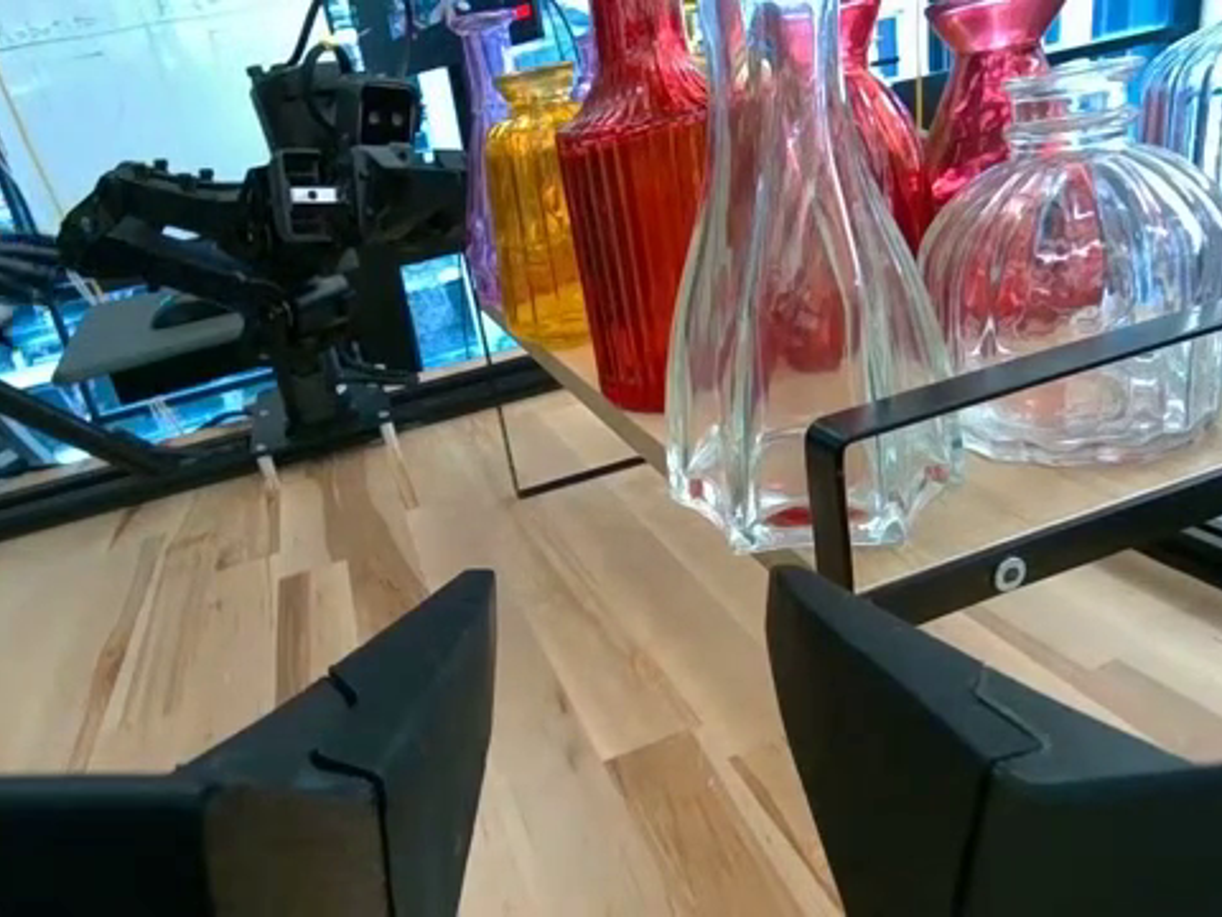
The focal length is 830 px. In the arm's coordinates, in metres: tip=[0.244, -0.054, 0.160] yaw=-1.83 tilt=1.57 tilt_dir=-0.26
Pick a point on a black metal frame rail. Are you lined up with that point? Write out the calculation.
Black metal frame rail: pixel (1139, 523)
Where the gripper would land if it went straight down: below the picture
Offset right in the picture ≈ 0.104 m
Offset up in the picture ≈ 0.058 m
Picture right, in the arm's axes = (cos(yaw), sin(yaw)) = (cos(-1.83), sin(-1.83)) = (-0.256, -0.967)
Picture up, in the arm's axes = (-sin(yaw), cos(yaw)) = (0.967, -0.256)
Move = offset right × picture right + offset up × picture up = 0.104 × (-0.256, -0.967) + 0.058 × (0.967, -0.256) = (0.029, -0.115) m
Target = tip + move = (0.244, -0.054) + (0.029, -0.115) = (0.273, -0.169) m
Length of the move = √(0.029² + (-0.115)²) = 0.119 m
Lined up (within 0.02 m)? 0.119 ≥ 0.02, so no
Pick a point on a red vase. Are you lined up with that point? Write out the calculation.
Red vase: pixel (635, 136)
Where the gripper would land if it went straight down: below the picture
Offset right in the picture ≈ 0.022 m
Offset up in the picture ≈ 0.156 m
Picture right, in the arm's axes = (cos(yaw), sin(yaw)) = (cos(-1.83), sin(-1.83)) = (-0.256, -0.967)
Picture up, in the arm's axes = (-sin(yaw), cos(yaw)) = (0.967, -0.256)
Move = offset right × picture right + offset up × picture up = 0.022 × (-0.256, -0.967) + 0.156 × (0.967, -0.256) = (0.145, -0.061) m
Target = tip + move = (0.244, -0.054) + (0.145, -0.061) = (0.389, -0.115) m
Length of the move = √(0.145² + (-0.061)²) = 0.157 m
Lined up (within 0.02 m)? 0.157 ≥ 0.02, so no
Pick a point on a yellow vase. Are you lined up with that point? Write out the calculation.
Yellow vase: pixel (538, 278)
Where the gripper would land if it went straight down: below the picture
Offset right in the picture ≈ -0.018 m
Offset up in the picture ≈ 0.269 m
Picture right, in the arm's axes = (cos(yaw), sin(yaw)) = (cos(-1.83), sin(-1.83)) = (-0.256, -0.967)
Picture up, in the arm's axes = (-sin(yaw), cos(yaw)) = (0.967, -0.256)
Move = offset right × picture right + offset up × picture up = -0.018 × (-0.256, -0.967) + 0.269 × (0.967, -0.256) = (0.265, -0.051) m
Target = tip + move = (0.244, -0.054) + (0.265, -0.051) = (0.509, -0.105) m
Length of the move = √(0.265² + (-0.051)²) = 0.270 m
Lined up (within 0.02 m)? 0.270 ≥ 0.02, so no
